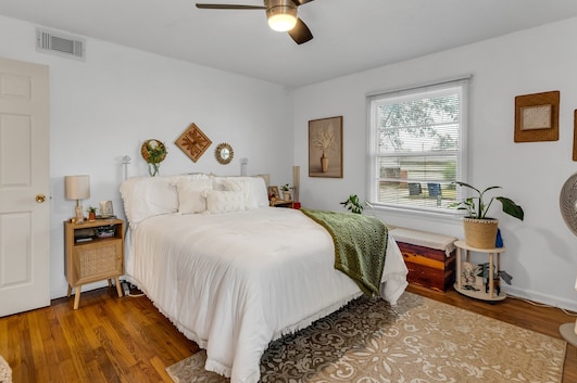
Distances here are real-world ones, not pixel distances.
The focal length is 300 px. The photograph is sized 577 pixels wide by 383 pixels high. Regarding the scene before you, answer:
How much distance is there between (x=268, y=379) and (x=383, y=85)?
3.56 m

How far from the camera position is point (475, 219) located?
3005 mm

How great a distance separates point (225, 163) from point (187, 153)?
23.5 inches

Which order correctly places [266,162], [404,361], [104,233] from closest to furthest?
[404,361], [104,233], [266,162]

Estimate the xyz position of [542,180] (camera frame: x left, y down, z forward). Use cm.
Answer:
(-237, -11, 291)

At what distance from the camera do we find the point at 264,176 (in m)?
4.54

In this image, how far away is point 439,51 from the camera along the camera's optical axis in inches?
135

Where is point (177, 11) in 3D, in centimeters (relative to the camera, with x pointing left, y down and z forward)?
(94, -153, 244)

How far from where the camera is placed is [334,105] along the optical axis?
177 inches

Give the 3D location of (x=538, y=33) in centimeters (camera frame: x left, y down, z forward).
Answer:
(-233, -149, 284)

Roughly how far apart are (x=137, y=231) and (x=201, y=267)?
130 cm

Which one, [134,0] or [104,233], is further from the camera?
[104,233]

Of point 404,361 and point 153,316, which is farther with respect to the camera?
point 153,316

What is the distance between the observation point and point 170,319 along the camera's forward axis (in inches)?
91.1

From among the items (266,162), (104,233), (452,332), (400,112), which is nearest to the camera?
(452,332)

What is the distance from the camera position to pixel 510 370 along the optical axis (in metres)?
1.97

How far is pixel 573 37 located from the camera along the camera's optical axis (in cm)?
269

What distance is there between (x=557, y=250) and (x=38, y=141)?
15.8ft

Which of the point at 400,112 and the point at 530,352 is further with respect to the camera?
the point at 400,112

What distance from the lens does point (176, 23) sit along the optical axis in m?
2.65

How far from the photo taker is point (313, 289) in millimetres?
2063

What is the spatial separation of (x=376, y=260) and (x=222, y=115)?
2.79 m

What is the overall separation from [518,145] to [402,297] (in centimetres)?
188
